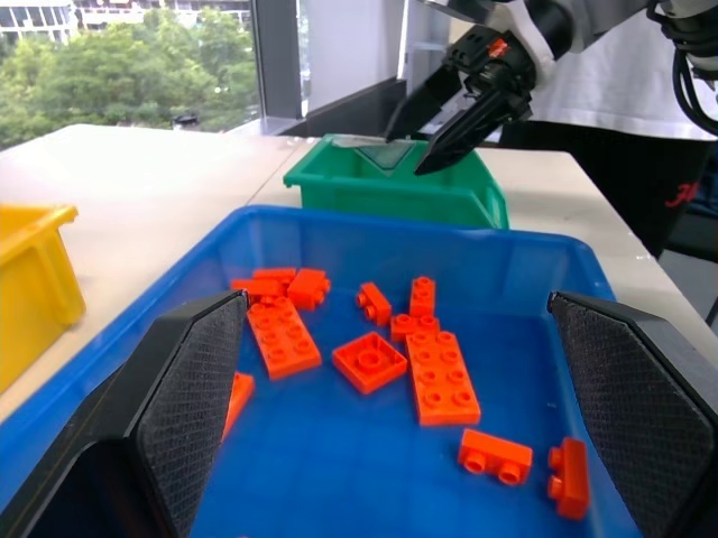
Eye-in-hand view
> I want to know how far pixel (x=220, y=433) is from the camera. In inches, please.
3.2 inches.
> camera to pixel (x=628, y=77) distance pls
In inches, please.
27.0 inches.
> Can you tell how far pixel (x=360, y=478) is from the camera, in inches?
7.8 inches.
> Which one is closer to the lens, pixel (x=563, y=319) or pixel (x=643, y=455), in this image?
Pixel (x=643, y=455).
